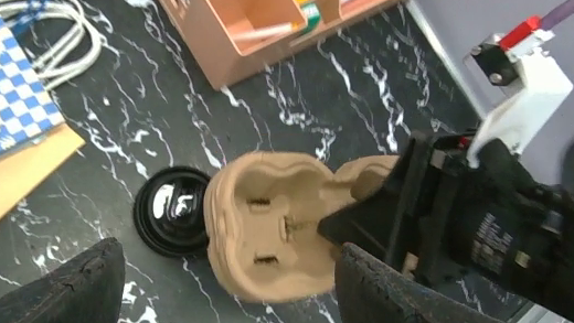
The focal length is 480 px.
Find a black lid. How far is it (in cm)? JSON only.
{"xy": [170, 196], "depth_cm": 45.4}
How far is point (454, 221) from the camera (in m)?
0.272
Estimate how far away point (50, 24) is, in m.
0.476
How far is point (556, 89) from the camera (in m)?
0.253
